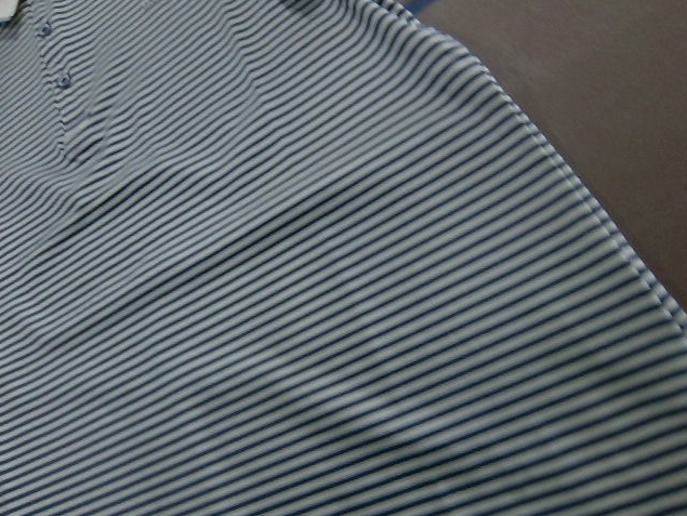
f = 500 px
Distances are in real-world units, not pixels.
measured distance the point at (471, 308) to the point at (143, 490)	20.4 centimetres
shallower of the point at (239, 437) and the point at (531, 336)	The point at (531, 336)
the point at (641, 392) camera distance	19.0 centimetres
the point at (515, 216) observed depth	22.3 centimetres
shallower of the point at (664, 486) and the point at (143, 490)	The point at (664, 486)
